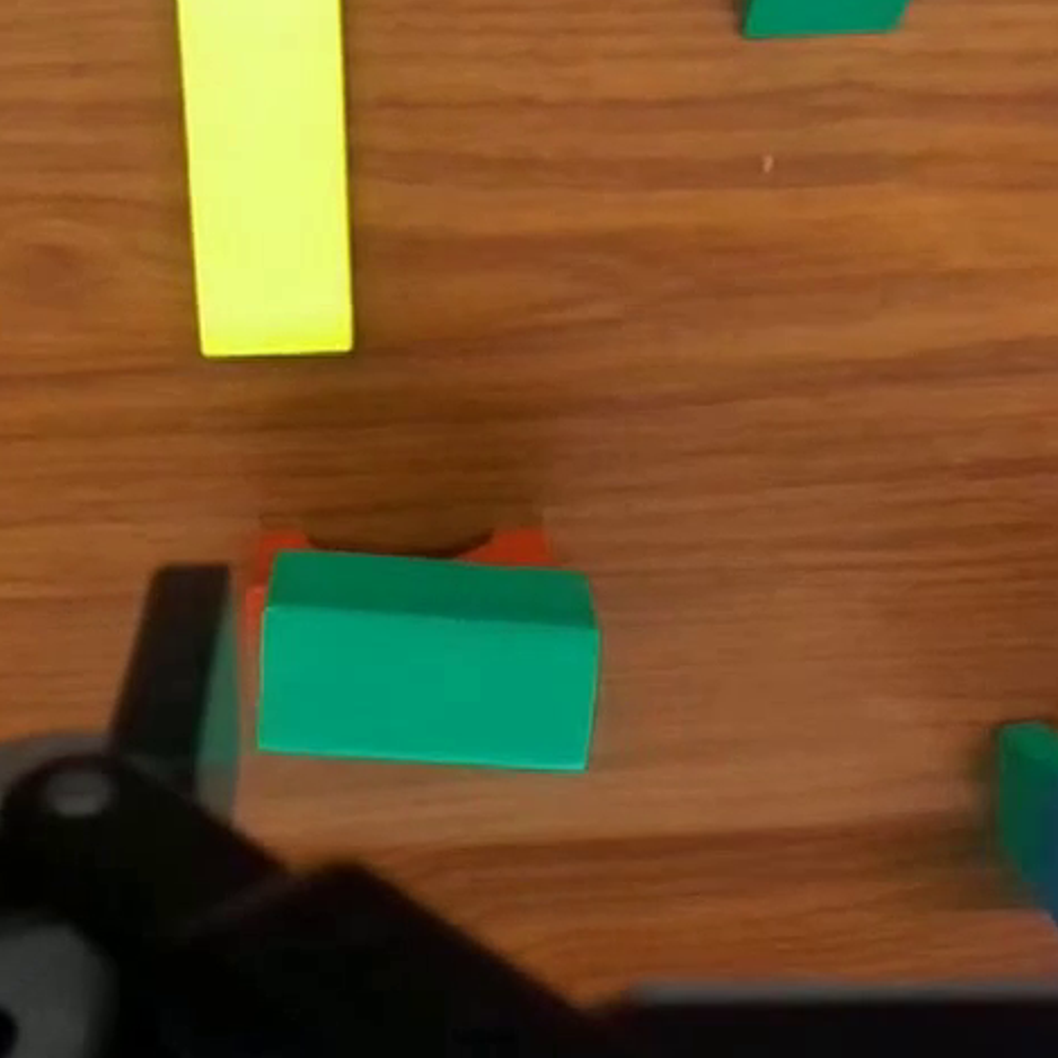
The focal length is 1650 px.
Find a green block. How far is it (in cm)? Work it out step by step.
Position in the image: (422, 653)
Edges: (421, 760), (435, 560)
Size in the image = √((435 - 421)² + (760 - 560)²) = 200 px
Real size ≈ 3.7 cm
Depth = focal length · real size / size in the image = 1650 · 3.7 / 200 = 30.5 cm
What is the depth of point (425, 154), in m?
0.325
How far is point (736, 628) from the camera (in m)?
0.356
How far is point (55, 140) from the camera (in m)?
0.326
